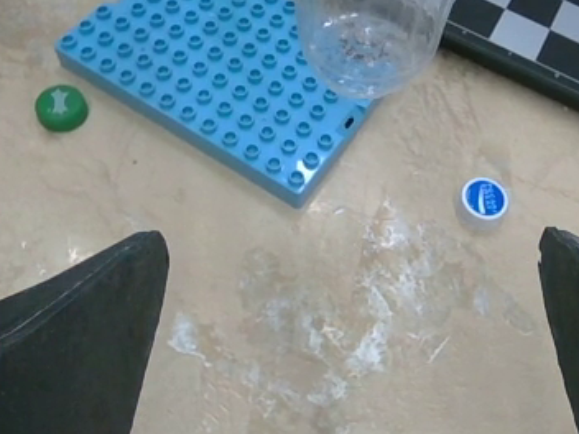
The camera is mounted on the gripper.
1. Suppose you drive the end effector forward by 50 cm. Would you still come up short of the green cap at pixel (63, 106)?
No
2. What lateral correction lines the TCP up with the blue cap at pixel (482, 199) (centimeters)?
Right: 7.8 cm
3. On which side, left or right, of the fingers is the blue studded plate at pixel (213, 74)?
Left
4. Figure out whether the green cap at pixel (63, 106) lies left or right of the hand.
Left
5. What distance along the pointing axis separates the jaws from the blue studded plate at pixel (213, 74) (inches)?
About 8.9 in
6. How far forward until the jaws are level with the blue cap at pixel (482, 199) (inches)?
About 6.2 in
